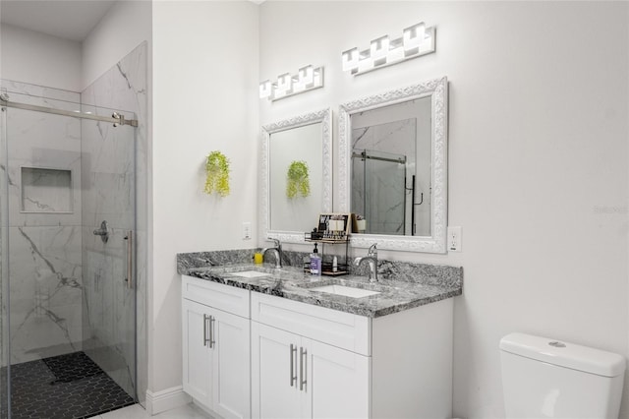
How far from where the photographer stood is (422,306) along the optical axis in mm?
1884

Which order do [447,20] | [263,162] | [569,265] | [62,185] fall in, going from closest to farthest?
[569,265] < [447,20] < [62,185] < [263,162]

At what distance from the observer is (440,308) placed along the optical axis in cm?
200

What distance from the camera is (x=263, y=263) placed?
10.0 feet

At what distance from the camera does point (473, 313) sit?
6.63 ft

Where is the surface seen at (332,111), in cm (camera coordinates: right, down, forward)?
(11, -59, 265)

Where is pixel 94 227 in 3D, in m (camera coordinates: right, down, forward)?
(-1.38, 0.11, 2.74)

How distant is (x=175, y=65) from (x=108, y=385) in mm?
2087

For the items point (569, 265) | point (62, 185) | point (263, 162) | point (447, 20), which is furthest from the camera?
point (263, 162)

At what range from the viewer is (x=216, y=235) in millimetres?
2936

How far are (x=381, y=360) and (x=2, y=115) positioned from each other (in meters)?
2.33

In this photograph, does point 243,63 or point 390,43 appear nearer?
point 390,43

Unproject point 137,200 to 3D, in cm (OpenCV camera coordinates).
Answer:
(-114, -6, 280)

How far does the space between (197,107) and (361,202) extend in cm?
125

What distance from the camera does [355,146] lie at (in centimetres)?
253

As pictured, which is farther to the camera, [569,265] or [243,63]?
[243,63]

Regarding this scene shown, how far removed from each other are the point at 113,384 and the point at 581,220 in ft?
9.26

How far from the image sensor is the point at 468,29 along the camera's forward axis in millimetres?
2043

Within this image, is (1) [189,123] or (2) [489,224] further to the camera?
(1) [189,123]

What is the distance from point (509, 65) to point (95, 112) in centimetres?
237

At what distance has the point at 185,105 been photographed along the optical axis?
2.79 m

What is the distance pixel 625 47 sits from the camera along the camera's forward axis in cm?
159

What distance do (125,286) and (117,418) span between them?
2.55ft
